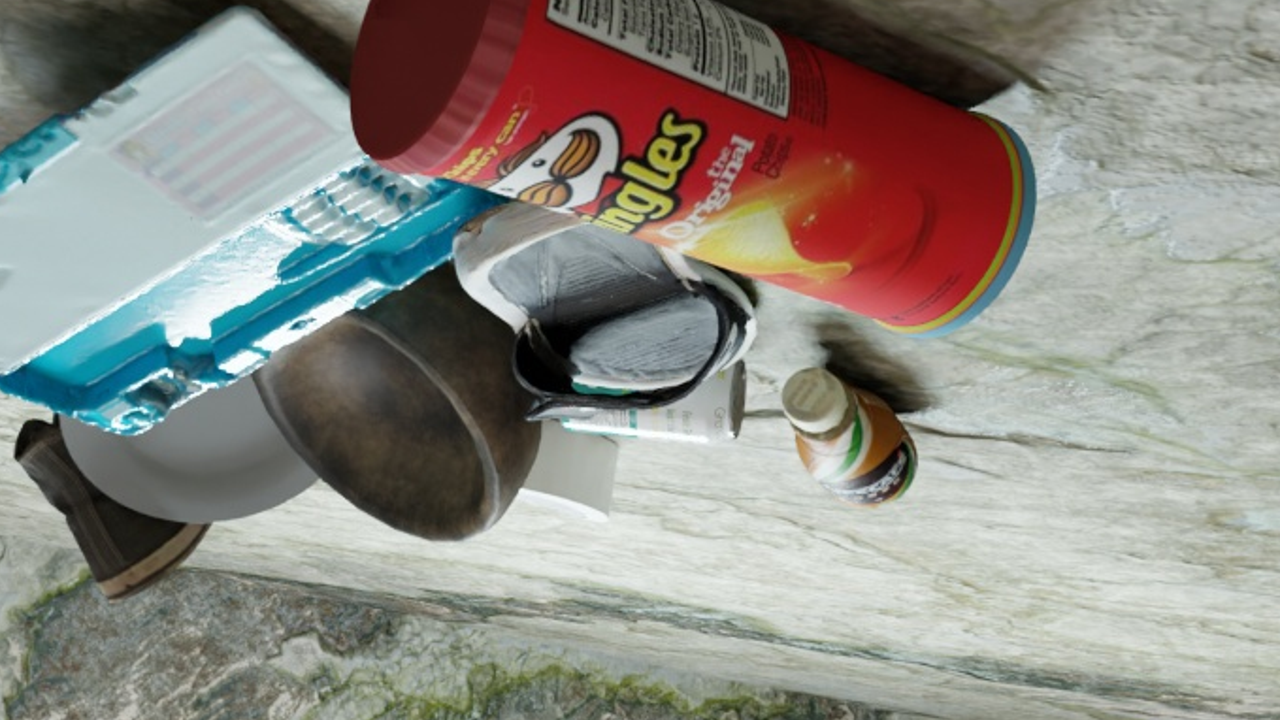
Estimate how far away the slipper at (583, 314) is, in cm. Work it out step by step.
Edge pixels: (453, 268), (742, 371)
Real size parallel to the image plane: about 14.0 cm
Apparent size = sqrt((742 - 453)^2 + (371 - 268)^2) = 307 px
Focal length: about 1730 px
Distance = focal length * real size / apparent size = 1730 * 14.0 / 307 = 78.9 cm
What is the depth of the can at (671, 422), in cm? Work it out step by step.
Edge pixels: (563, 425), (745, 368)
Real size parallel to the image plane: about 10.6 cm
Apparent size = sqrt((745 - 563)^2 + (425 - 368)^2) = 191 px
Distance = focal length * real size / apparent size = 1730 * 10.6 / 191 = 96.0 cm
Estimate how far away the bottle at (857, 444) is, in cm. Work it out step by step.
Edge pixels: (788, 379), (901, 493)
Real size parallel to the image plane: about 9.1 cm
Apparent size = sqrt((901 - 788)^2 + (493 - 379)^2) = 161 px
Distance = focal length * real size / apparent size = 1730 * 9.1 / 161 = 97.8 cm
